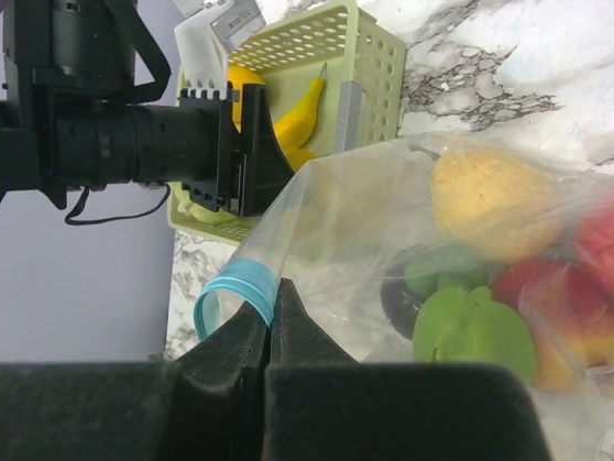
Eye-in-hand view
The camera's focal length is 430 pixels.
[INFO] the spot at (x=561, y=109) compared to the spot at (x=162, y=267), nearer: the spot at (x=561, y=109)
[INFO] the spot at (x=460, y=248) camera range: 0.285 m
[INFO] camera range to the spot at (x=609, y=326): 0.250 m
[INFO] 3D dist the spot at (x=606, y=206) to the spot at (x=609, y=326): 0.071 m
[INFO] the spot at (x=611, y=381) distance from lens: 0.262 m
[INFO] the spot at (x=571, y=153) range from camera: 0.287 m
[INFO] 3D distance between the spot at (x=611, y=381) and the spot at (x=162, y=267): 0.659 m
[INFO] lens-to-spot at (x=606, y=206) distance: 0.262 m
